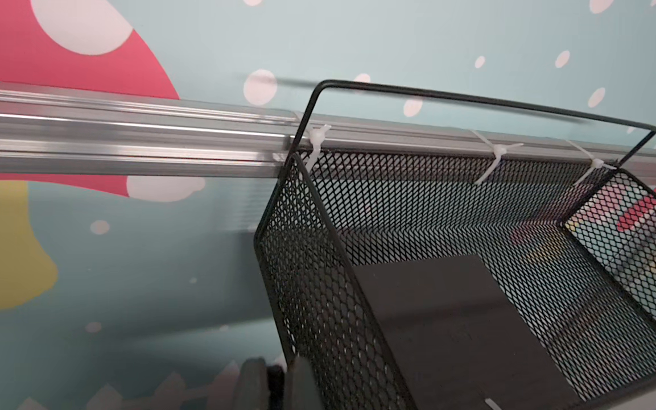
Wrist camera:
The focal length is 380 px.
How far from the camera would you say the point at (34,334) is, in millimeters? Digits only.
268
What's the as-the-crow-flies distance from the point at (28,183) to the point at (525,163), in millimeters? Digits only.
368
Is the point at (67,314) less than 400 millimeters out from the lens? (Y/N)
Y
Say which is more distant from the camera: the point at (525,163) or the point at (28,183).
point at (525,163)
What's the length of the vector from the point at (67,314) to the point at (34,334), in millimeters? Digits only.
28
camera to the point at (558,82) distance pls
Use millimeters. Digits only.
380
